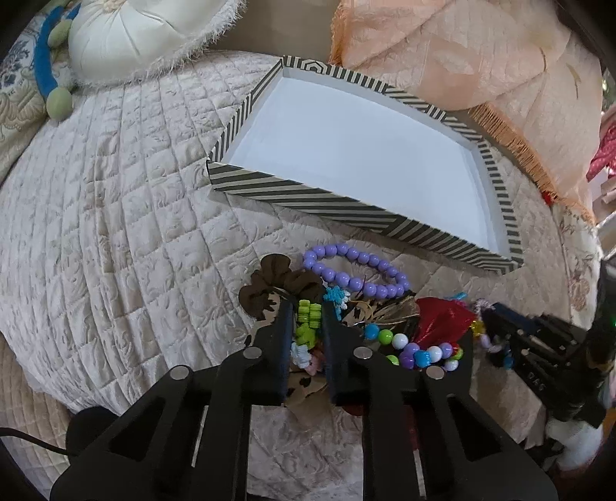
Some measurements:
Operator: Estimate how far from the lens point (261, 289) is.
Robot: Estimated at 14.2 cm.
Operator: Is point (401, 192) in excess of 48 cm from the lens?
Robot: No.
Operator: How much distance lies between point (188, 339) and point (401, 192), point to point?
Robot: Best guess: 22.7 cm.
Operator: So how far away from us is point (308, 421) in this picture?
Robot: The camera is 13.0 cm from point (308, 421).
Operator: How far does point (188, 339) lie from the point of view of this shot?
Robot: Maybe 13.7 cm.
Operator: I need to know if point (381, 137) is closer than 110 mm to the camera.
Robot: No.
